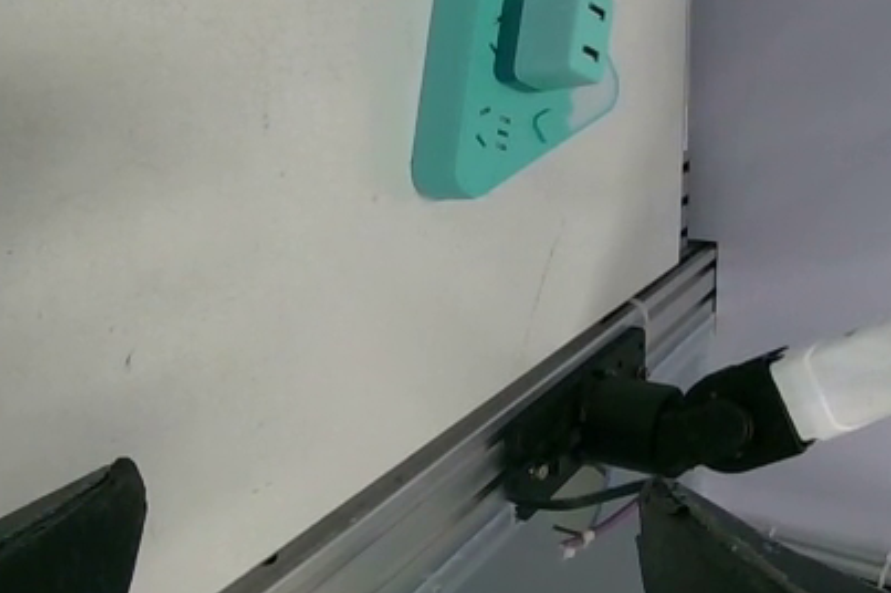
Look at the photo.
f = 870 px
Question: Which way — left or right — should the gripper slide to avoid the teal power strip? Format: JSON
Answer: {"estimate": "left"}

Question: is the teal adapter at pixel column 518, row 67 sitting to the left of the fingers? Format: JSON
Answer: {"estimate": false}

